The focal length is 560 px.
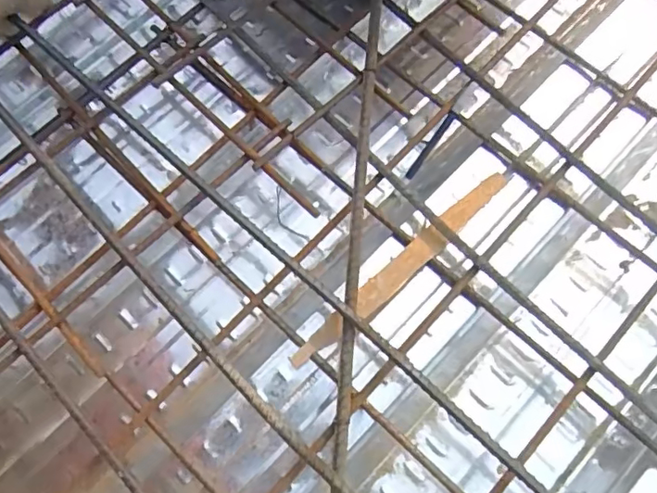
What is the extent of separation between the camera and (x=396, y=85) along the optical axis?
0.718 metres

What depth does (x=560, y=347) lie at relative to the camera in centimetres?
61.3

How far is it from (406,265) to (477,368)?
0.468 feet

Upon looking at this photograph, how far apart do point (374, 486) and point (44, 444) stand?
348 mm

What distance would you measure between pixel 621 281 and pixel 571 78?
24.2 centimetres

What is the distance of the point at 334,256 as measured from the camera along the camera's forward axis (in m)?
0.647

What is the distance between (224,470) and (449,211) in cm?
34.2

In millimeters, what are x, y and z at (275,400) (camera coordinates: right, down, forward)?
(-52, 153, 554)

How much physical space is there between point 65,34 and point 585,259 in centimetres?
72.2

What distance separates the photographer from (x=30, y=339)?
21.15 inches

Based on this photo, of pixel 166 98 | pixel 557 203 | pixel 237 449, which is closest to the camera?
pixel 237 449

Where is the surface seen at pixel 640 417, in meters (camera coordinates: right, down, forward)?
(0.320, 0.175, 0.575)

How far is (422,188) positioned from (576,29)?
30.3cm

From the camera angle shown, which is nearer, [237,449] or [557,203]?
[237,449]

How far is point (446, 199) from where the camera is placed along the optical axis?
611 mm

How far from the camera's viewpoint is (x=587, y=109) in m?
0.641

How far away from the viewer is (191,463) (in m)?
0.528

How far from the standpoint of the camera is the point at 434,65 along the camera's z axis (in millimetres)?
713

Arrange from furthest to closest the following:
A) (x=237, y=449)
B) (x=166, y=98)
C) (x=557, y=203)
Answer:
(x=166, y=98), (x=557, y=203), (x=237, y=449)

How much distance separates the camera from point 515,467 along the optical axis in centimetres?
49.7

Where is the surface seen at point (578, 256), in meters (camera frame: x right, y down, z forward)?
(0.285, 0.011, 0.641)

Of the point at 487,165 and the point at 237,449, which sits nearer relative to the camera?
the point at 237,449

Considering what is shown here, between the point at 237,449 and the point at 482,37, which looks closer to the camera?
the point at 237,449
